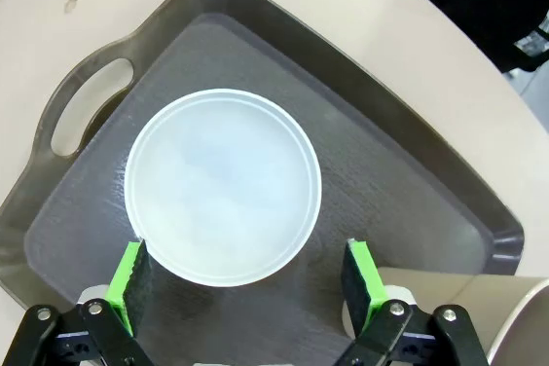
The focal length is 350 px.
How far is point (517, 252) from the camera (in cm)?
25.5
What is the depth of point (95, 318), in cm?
8.7
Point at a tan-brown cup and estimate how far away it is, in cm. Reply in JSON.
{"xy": [500, 324], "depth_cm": 9.7}
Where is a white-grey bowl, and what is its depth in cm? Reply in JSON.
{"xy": [223, 198], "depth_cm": 22.9}
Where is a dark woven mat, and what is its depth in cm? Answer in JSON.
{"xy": [384, 198], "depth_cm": 26.2}
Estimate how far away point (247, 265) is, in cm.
19.9
